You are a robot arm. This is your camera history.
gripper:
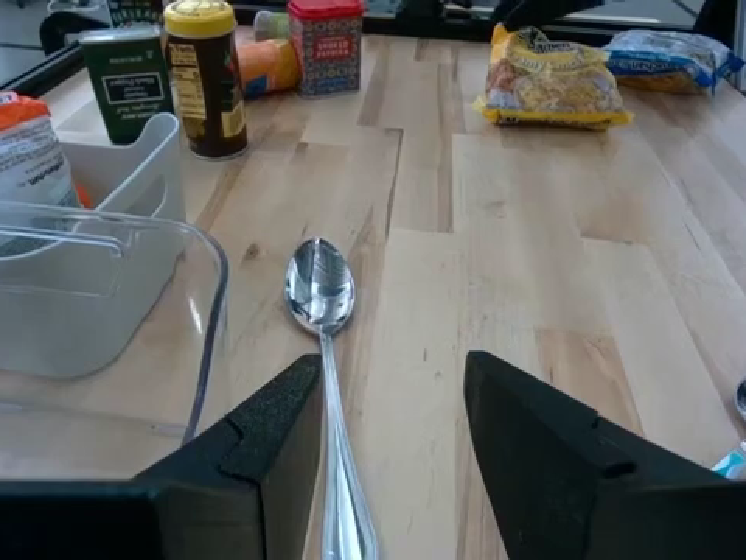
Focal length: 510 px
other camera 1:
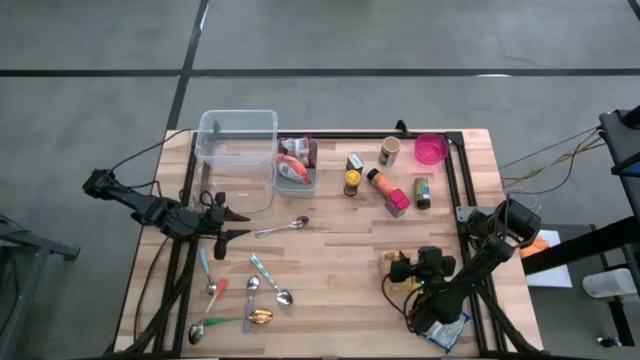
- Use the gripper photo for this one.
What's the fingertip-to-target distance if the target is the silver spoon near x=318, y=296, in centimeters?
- About 16.4 centimeters straight-line.
